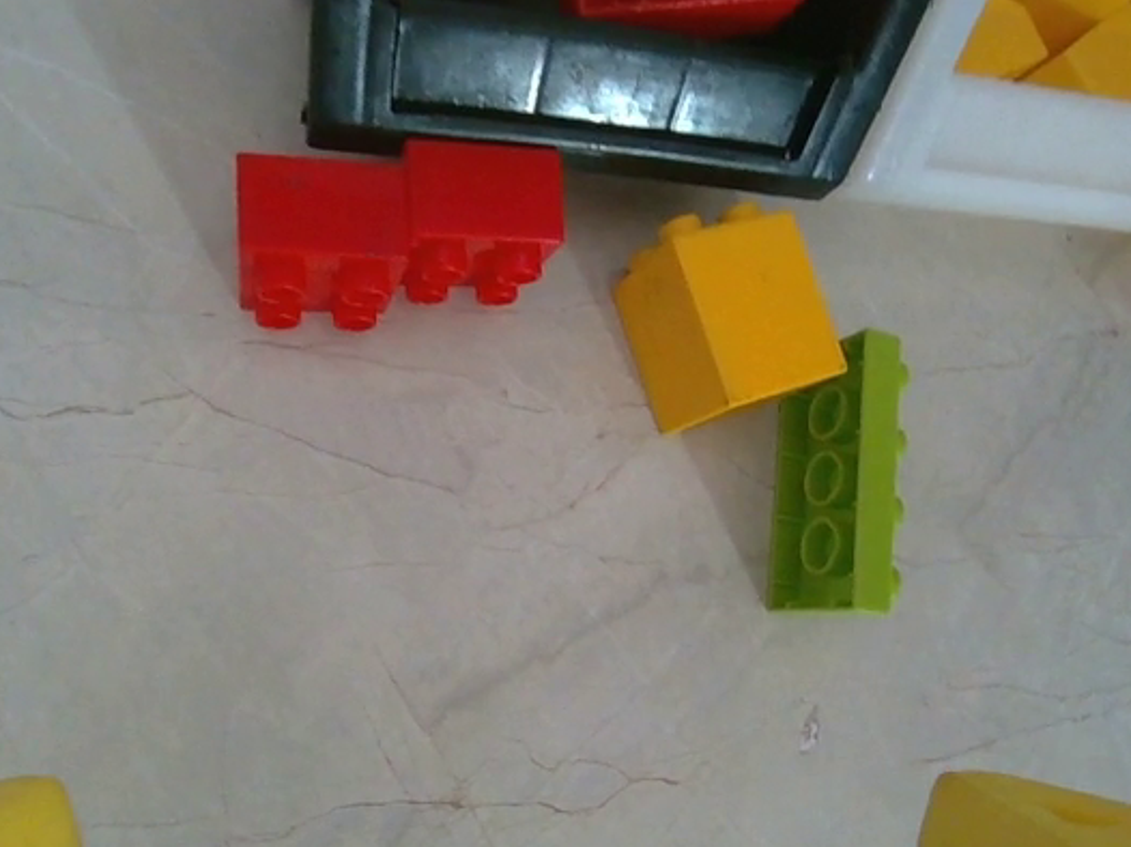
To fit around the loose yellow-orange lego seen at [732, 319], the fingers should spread 4 cm.
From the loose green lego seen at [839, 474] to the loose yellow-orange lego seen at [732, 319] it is 4 cm.
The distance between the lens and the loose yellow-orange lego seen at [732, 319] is 18 cm.
